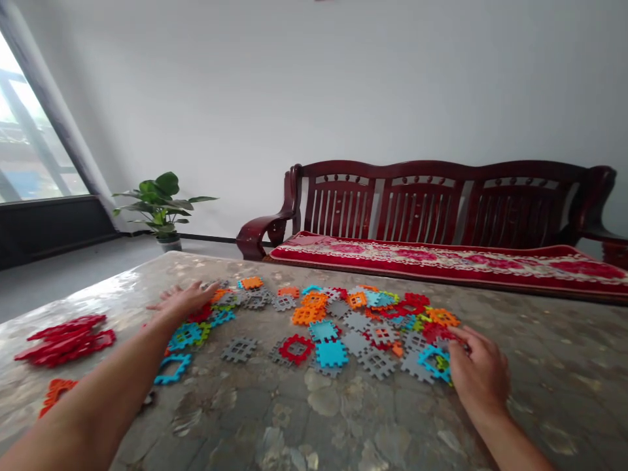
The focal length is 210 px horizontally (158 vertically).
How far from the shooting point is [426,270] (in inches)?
34.19

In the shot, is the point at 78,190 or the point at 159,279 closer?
the point at 159,279

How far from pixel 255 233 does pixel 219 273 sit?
371 millimetres

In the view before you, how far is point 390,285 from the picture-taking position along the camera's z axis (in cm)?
58.3

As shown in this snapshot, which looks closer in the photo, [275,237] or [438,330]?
[438,330]

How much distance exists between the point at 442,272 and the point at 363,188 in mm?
800

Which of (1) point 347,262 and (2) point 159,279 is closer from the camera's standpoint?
(2) point 159,279

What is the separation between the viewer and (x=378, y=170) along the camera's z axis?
127.5 cm

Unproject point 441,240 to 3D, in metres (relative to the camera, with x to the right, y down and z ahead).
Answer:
(0.799, 0.039, 1.273)

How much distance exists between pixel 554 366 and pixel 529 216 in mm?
1239

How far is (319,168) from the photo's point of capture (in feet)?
4.39

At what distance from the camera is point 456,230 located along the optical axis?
4.085ft

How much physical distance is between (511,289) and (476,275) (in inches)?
4.60

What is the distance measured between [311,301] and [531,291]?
0.84 m

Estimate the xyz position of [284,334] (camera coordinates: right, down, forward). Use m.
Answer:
(-0.059, 0.261, 0.418)

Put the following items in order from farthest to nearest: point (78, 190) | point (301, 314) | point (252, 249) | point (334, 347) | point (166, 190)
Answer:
point (78, 190) > point (166, 190) > point (252, 249) > point (301, 314) > point (334, 347)

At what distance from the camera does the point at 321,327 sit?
42.5 cm

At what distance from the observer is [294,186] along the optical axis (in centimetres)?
134.4

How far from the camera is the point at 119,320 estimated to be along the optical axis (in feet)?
1.55

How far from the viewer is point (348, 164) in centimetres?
130.8

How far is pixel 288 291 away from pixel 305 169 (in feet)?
3.65

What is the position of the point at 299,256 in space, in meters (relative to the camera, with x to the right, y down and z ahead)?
(-0.069, 0.132, 1.008)

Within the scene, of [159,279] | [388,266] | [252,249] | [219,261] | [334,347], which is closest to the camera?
[334,347]
